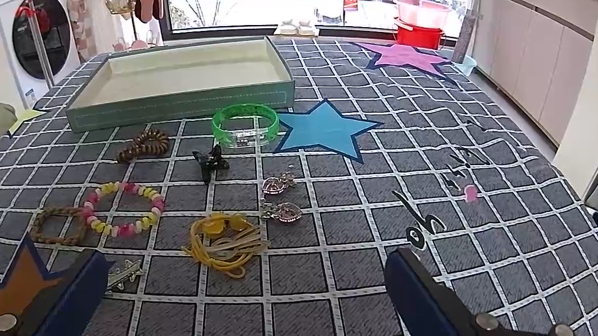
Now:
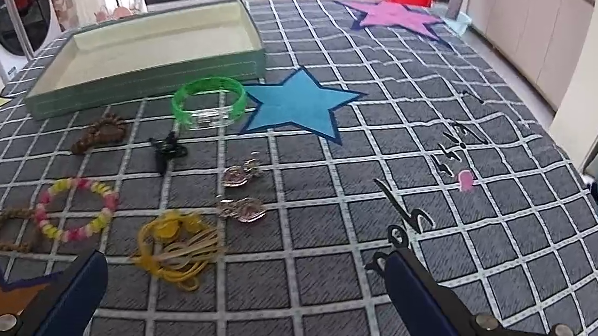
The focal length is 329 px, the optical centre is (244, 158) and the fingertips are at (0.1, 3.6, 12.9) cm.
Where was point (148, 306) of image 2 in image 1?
[198, 292]
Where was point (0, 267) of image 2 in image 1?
[42, 258]
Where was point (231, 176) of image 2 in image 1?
[270, 185]
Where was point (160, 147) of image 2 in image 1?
[205, 160]
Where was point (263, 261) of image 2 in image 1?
[301, 254]
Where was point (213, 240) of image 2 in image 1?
[257, 236]
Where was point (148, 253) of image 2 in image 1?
[198, 246]
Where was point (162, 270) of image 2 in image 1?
[212, 260]
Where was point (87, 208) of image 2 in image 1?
[134, 209]
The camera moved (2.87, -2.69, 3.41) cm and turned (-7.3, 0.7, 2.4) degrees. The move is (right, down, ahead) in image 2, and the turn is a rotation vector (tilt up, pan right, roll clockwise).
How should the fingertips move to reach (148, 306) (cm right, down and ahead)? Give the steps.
In image 1: (198, 292)
Lens distortion: too large to triangulate
Depth by eye ≈ 18.2 cm
Right of the camera ≈ -5.9 cm
Down from the camera ≈ 9.1 cm
Offset = (right, down, depth) - fingertips = (-5.9, 9.1, 18.2) - (0.1, 3.6, 12.9) = (-6.0, 5.5, 5.3) cm
Would the fingertips close on that exact spot? no
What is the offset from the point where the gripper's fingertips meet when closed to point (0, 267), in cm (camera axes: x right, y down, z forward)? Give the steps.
In image 1: (42, 258)
Lens distortion: too large to triangulate
Depth by eye ≈ 20.1 cm
Right of the camera ≈ -19.7 cm
Down from the camera ≈ 8.8 cm
Offset = (right, down, depth) - fingertips = (-19.7, 8.8, 20.1) - (0.1, 3.6, 12.9) = (-19.8, 5.2, 7.2) cm
Would the fingertips close on that exact spot? no
